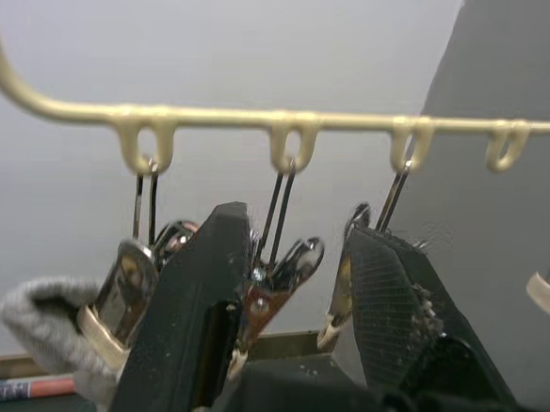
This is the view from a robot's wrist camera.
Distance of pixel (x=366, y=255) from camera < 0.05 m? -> no
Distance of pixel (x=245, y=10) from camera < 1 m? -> yes
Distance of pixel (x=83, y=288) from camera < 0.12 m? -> no
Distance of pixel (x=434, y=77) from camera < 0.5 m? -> no
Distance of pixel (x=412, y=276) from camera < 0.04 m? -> no
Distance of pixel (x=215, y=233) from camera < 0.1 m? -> yes
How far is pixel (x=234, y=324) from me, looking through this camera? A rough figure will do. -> ~0.06 m
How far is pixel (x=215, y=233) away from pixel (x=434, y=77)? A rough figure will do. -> ~0.93 m
